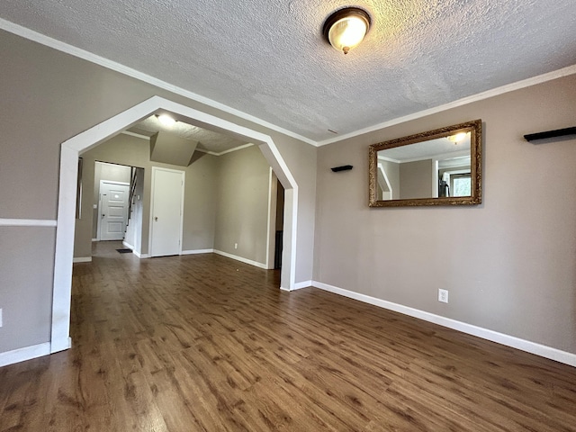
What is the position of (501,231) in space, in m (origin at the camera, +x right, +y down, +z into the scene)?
(1.96, 0.14, 2.16)

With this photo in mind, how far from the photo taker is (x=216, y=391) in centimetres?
145

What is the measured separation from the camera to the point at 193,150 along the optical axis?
549 centimetres

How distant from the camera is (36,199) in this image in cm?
174

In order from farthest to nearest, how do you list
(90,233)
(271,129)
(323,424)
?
1. (90,233)
2. (271,129)
3. (323,424)

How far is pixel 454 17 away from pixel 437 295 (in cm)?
242

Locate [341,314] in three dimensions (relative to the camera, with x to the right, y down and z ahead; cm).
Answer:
(62, 114, 273)

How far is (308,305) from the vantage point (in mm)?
2977

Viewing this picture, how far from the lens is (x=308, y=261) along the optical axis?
381 centimetres

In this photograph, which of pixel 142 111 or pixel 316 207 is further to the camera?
pixel 316 207

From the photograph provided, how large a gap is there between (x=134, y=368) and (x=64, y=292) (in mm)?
838

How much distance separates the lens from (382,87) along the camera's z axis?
224cm

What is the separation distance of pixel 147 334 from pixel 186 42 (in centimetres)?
242

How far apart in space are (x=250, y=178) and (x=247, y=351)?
13.2ft

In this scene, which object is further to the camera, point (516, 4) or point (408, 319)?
point (408, 319)

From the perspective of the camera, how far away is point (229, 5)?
1413 mm

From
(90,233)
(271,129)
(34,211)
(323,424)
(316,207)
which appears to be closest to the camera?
(323,424)

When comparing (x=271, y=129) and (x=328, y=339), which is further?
(x=271, y=129)

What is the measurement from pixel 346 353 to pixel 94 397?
1.70 m

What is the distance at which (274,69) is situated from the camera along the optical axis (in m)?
2.01

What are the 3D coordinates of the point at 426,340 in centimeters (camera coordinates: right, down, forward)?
(127, 114, 217)

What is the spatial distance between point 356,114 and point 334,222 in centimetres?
153

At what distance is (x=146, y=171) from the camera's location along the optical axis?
5.46 metres
